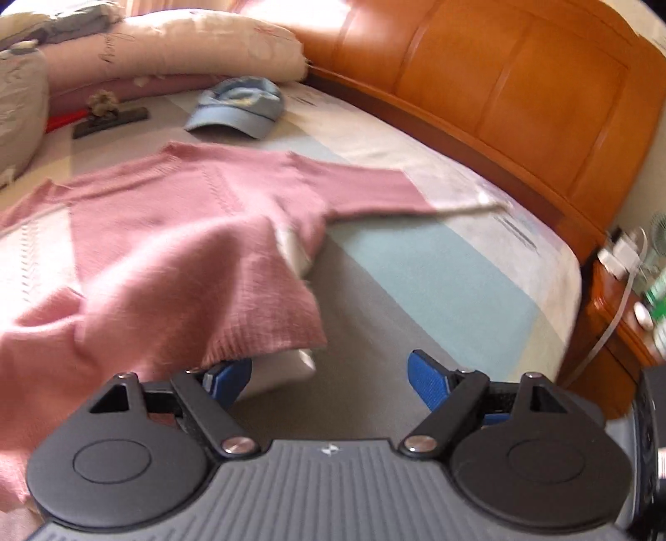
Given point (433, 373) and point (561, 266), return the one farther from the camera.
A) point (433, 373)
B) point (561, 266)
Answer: B
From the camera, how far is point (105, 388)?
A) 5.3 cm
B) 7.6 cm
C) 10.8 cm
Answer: B
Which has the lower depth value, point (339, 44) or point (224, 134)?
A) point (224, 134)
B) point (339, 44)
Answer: A
